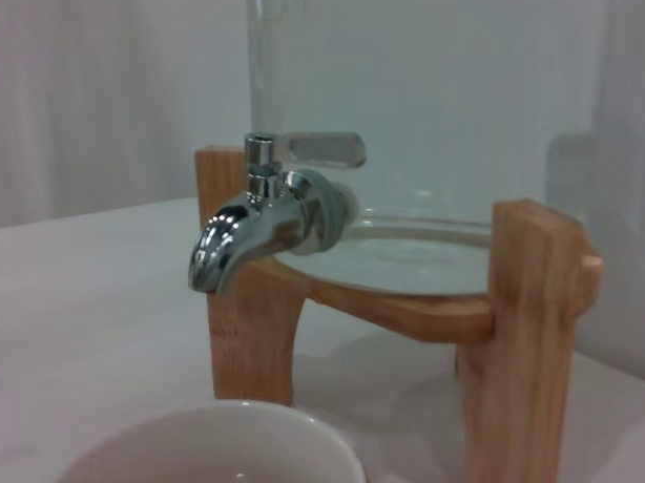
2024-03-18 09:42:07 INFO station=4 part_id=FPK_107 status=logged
From where the camera stands, is pixel (0, 71) or pixel (418, 289) closer?
=> Pixel (418, 289) is nearer.
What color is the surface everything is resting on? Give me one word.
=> White
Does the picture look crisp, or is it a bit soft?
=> A bit soft and grainy
Work out how far the faucet at (250, 224) is from the camera's viewpoint.
=> About 22.9 cm from the camera.
Less than 70 cm between the lens and pixel (609, 343)? Answer yes or no.
=> Yes.
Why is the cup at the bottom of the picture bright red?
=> It isn't red; it's white.
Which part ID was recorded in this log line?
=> The recorded part ID is FPK_107.
Say the depth of pixel (601, 124).
=> About 37.7 cm from the camera.
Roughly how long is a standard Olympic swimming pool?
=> 50 meters
